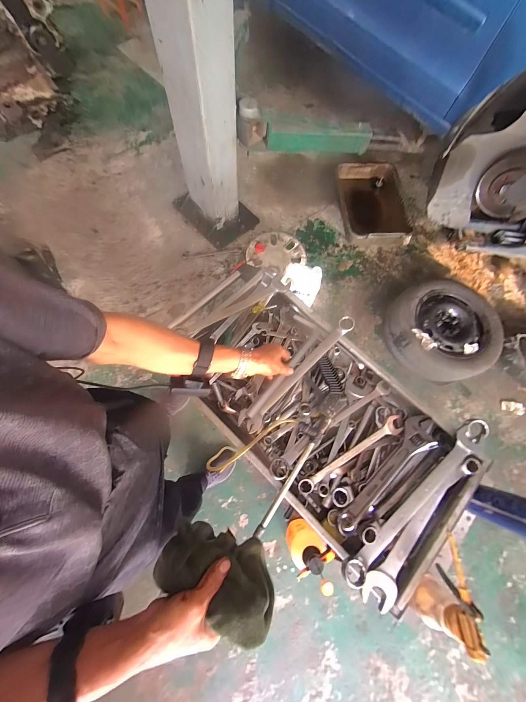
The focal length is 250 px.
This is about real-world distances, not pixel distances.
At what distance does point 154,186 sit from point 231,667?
241.4 centimetres

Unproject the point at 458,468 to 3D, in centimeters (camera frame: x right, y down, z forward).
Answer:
(38.3, 22.9, 48.5)

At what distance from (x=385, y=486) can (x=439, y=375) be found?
3.281ft

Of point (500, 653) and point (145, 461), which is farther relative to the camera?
point (500, 653)

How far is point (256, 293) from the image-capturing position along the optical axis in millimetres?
612

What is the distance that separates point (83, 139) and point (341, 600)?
2864 millimetres

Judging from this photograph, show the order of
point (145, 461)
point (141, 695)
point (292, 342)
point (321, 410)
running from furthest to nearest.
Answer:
point (141, 695), point (292, 342), point (321, 410), point (145, 461)

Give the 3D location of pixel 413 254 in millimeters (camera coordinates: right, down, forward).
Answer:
(921, -592, 1521)

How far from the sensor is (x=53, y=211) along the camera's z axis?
1499 millimetres

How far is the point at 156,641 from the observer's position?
0.272 meters

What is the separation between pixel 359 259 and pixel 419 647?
5.858 ft

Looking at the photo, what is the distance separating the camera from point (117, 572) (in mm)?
362

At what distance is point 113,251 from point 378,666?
227.2 cm

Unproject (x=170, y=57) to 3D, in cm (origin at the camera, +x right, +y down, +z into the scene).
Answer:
(-36.2, -114.7, 97.0)

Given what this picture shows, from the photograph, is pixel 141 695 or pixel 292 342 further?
pixel 141 695

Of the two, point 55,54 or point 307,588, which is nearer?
point 307,588

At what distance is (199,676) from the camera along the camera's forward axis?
0.917 metres

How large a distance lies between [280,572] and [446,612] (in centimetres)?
90.0

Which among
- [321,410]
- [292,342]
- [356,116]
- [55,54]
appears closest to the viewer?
[321,410]

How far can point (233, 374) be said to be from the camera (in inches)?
17.79

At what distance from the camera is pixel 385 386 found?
576 millimetres

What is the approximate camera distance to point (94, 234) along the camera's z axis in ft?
4.833

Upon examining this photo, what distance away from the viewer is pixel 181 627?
27.9cm
